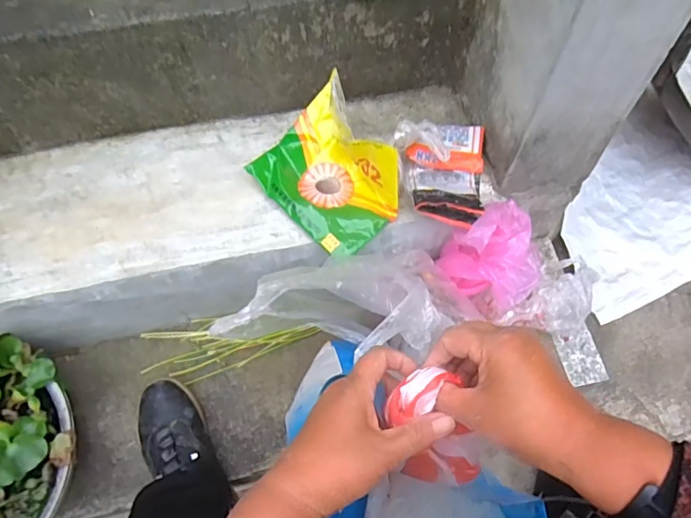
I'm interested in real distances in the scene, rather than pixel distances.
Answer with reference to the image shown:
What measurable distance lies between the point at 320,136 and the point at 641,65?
43.2 centimetres

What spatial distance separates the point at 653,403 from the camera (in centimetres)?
92.3

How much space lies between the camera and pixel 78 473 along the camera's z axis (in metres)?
0.758

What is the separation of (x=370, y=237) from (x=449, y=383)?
0.406 m

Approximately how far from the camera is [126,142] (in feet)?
2.751

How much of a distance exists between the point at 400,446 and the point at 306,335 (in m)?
0.511

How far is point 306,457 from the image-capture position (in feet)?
1.090

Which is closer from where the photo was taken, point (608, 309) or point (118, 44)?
point (118, 44)

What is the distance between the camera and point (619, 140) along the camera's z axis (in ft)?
3.731

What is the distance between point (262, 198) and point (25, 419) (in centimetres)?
44.2

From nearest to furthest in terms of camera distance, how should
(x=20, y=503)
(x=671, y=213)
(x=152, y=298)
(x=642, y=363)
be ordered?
(x=20, y=503)
(x=152, y=298)
(x=642, y=363)
(x=671, y=213)

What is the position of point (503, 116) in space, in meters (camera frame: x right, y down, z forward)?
(0.229, -0.203, 0.737)

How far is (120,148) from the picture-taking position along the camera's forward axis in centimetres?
83.2

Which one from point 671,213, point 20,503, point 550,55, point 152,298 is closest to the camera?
point 550,55

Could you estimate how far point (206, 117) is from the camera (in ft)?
2.802

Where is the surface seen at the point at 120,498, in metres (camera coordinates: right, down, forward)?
(-0.331, 0.355, 0.746)

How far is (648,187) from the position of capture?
1127 millimetres

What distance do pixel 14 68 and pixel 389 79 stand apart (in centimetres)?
53.3

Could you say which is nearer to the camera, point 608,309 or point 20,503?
point 20,503

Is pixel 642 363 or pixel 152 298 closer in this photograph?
pixel 152 298

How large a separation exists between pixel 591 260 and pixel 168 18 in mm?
864

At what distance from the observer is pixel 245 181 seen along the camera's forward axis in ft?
2.635

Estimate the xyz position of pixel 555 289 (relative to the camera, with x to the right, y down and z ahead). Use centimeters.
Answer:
(33.0, 4.8, 78.0)
